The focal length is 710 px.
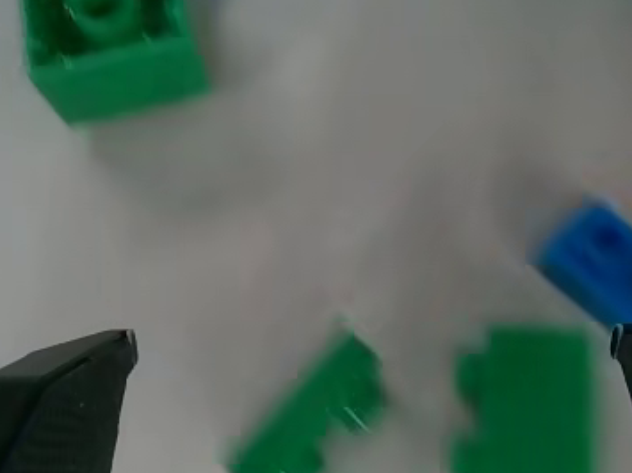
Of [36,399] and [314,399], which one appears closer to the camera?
[36,399]

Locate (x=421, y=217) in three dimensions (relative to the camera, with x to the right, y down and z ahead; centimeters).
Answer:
(2.4, -0.4, 15.8)

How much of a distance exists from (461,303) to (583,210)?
31 mm

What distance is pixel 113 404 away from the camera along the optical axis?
0.09 metres

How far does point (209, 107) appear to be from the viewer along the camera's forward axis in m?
0.17

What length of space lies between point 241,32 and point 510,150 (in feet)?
0.24

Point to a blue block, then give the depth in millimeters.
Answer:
(622,269), 135 millimeters

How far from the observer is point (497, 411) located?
12.6cm

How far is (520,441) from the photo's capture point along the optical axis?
123mm

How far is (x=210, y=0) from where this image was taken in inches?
7.25

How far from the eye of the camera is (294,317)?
0.502 ft

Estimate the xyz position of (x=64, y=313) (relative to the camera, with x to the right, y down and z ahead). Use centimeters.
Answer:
(-5.6, 1.8, 16.0)

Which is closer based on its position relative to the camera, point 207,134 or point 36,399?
point 36,399

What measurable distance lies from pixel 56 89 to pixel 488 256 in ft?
0.32

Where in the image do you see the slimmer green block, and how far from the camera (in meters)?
(308, 411), 0.127 meters

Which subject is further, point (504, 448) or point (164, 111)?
point (164, 111)

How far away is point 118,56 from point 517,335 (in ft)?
0.32

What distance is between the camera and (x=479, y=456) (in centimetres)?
12.4

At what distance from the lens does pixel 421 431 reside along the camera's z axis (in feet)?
0.46
